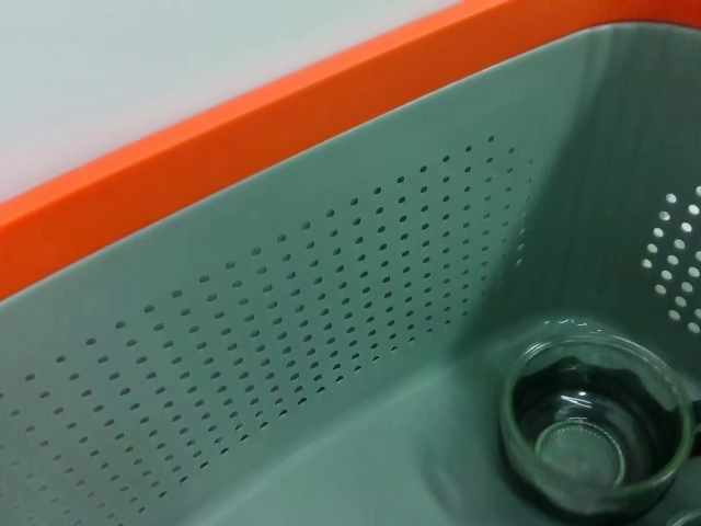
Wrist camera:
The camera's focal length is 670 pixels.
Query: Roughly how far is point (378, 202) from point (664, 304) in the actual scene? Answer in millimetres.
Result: About 151 millimetres apart.
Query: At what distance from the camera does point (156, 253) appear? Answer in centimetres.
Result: The depth is 21 centimetres.
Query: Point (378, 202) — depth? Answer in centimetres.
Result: 25 centimetres.
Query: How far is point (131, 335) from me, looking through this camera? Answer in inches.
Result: It's 9 inches away.
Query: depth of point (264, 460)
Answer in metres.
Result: Close to 0.32 metres.
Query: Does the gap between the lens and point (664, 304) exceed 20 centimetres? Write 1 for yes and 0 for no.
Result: 1
